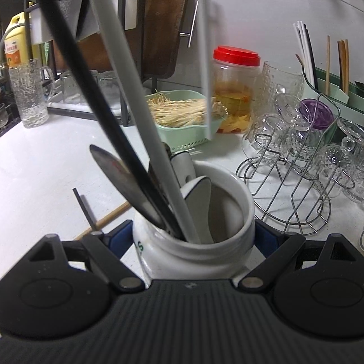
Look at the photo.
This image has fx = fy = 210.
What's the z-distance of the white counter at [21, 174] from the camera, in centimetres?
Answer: About 29 cm from the camera.
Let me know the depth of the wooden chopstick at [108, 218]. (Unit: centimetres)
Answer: Somewhere near 25 cm.
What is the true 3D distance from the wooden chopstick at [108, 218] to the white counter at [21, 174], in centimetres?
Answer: Roughly 21 cm.
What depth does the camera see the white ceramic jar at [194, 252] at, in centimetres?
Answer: It's roughly 8 cm from the lens.
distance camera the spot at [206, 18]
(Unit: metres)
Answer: 0.34 m, roughly.
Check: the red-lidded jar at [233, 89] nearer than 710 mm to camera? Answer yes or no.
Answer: Yes.
